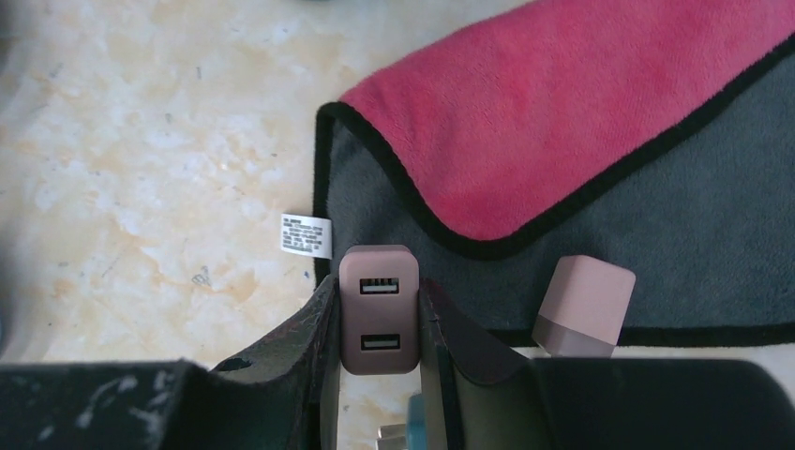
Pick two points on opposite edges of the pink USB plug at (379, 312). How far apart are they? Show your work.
True span: about 4.0 cm
Opposite edges: (378, 246), (381, 373)
Span in pixels = sqrt((381 - 378)^2 + (373 - 246)^2) = 127 px
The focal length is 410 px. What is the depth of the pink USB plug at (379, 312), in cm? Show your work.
Distance = focal length * true span / span in pixels = 410 * 4.0 / 127 = 12.9 cm
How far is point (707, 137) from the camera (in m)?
0.20
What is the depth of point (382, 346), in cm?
12.8
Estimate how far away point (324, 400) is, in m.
0.09
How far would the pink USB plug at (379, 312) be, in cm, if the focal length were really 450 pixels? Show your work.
Distance = focal length * true span / span in pixels = 450 * 4.0 / 127 = 14.2 cm
